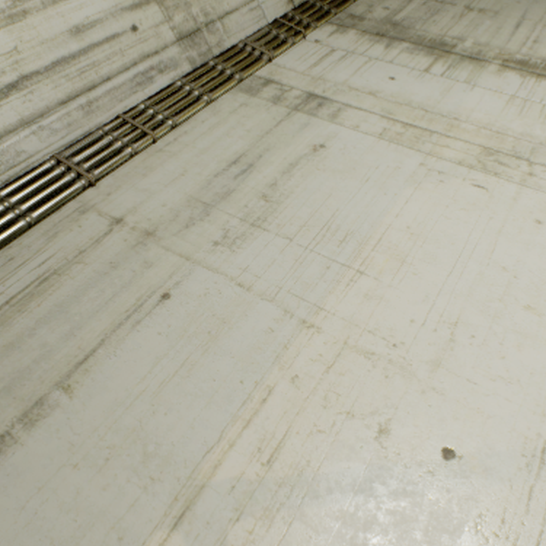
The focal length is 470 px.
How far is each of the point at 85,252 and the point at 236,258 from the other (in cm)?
80

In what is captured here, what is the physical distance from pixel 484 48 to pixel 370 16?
113 centimetres

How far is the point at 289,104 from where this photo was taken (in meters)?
3.51

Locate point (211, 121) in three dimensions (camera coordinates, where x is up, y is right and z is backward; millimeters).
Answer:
(1055, -436, -3316)

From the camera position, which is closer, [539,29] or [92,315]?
[92,315]

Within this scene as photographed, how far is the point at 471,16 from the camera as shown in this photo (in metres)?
4.71

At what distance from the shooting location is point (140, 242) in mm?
2478

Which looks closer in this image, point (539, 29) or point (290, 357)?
point (290, 357)

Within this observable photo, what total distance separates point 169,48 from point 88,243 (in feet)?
6.23

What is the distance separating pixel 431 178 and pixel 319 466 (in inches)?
76.9

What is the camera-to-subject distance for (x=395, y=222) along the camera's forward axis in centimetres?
265

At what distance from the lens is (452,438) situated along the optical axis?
1.80 metres

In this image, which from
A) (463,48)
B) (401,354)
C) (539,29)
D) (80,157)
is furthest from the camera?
(539,29)

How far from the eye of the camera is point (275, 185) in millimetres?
2841

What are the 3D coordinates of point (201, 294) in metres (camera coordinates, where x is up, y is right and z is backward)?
(-0.11, -0.35, -2.25)

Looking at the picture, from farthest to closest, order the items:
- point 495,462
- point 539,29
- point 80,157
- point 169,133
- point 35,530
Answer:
point 539,29 → point 169,133 → point 80,157 → point 495,462 → point 35,530

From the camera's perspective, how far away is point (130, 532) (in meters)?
1.53

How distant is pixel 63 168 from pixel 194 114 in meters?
1.05

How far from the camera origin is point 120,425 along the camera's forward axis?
178 centimetres

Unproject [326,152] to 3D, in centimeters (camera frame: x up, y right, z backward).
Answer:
(78, 35, -310)

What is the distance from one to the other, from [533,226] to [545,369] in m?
0.96

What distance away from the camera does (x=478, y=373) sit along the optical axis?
2.00 metres

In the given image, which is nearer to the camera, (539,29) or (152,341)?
(152,341)
